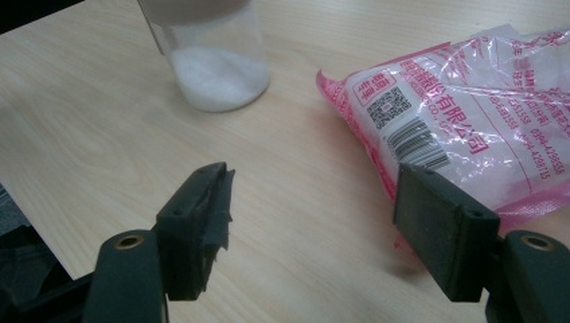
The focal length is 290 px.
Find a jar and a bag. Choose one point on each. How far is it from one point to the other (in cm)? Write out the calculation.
Jar: at (211, 61), depth: about 21.2 cm
Bag: at (464, 115), depth: about 13.5 cm
Offset in the image plane: about 14.6 cm
Depth offset = 21.2 - 13.5 = 7.7 cm
Straight-line distance = sqrt(offset in the image plane^2 + depth offset^2) = sqrt(14.6^2 + 7.7^2) = 16.5 cm
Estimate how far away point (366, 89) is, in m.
0.181
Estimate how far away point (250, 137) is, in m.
0.221
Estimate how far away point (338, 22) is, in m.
0.337
